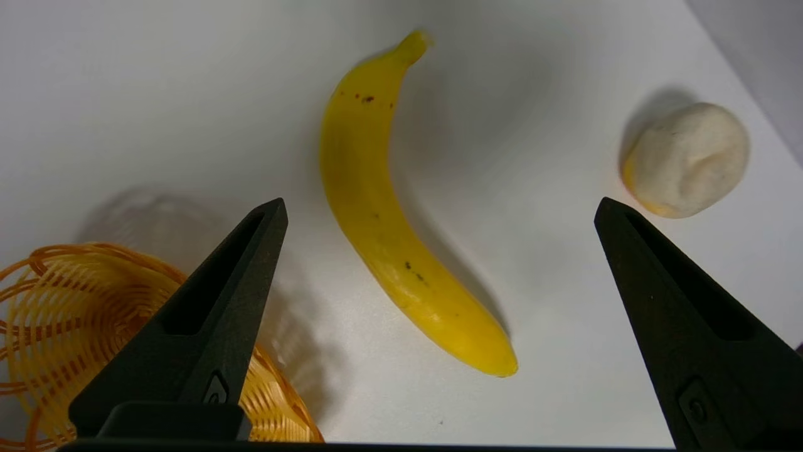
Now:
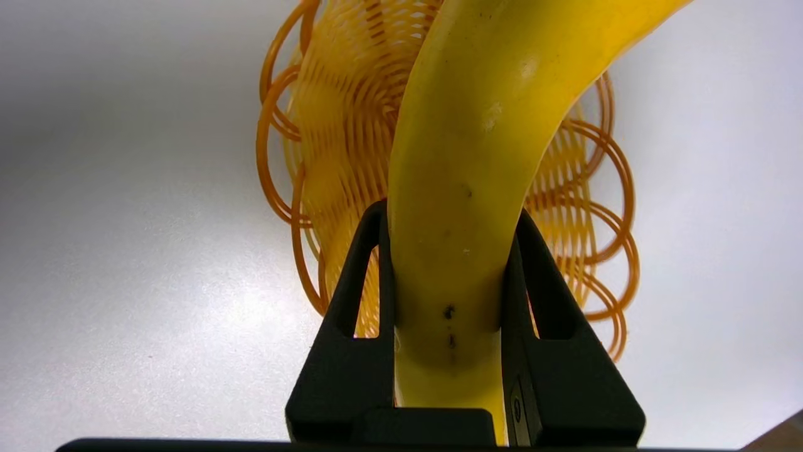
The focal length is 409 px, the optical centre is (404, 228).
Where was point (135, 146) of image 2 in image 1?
out of view
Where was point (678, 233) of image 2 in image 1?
hidden
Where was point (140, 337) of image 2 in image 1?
out of view
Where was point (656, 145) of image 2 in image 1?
hidden
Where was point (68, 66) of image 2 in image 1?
out of view
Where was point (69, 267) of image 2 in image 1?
out of view
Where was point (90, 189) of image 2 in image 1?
out of view
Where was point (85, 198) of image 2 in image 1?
out of view
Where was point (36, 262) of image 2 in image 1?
out of view
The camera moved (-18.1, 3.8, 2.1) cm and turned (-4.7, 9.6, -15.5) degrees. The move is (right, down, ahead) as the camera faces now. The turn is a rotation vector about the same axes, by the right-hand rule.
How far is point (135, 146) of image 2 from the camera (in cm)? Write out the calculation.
Match in image 1: out of view, so can't triangulate
Estimated depth: about 15.8 cm
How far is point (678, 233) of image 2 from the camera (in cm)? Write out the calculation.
Match in image 1: hidden, so can't triangulate
Estimated depth: about 24.4 cm
